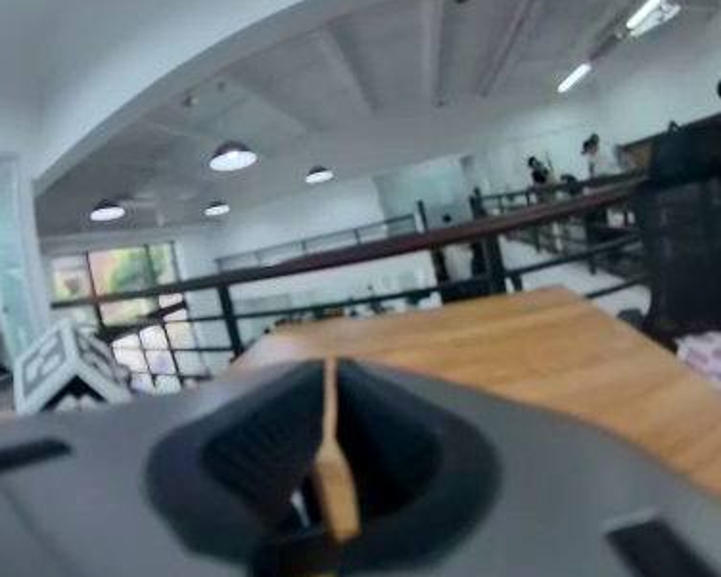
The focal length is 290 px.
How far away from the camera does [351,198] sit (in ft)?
19.99

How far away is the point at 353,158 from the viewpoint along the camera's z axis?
585.6 cm

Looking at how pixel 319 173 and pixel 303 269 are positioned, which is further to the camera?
pixel 319 173

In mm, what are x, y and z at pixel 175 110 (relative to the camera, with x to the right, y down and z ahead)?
(-2912, -2673, 3392)

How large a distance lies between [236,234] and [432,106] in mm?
5461

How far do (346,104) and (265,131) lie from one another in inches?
68.73

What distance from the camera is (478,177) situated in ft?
18.20

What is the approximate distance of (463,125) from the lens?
17.412 ft

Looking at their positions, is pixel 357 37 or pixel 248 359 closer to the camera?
pixel 248 359

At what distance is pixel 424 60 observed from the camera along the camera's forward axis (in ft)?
12.51

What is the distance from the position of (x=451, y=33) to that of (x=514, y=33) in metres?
0.99

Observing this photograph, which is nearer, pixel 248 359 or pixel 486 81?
pixel 248 359

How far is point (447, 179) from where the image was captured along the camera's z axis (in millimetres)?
5719

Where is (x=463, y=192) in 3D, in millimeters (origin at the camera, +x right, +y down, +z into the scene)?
(2194, -1934, 5712)

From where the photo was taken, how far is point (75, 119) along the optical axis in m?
1.30

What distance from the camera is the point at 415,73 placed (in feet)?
13.91

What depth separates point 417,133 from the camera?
18.111ft

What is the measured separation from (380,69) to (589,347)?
16.624ft

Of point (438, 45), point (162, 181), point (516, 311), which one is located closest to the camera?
point (516, 311)

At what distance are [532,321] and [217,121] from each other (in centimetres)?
548.3

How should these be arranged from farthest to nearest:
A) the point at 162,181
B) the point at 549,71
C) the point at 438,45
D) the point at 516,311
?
the point at 162,181
the point at 549,71
the point at 438,45
the point at 516,311

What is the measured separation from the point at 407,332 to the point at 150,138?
5764mm

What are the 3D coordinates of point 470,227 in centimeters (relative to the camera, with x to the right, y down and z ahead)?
(42.6, -22.2, 106.5)
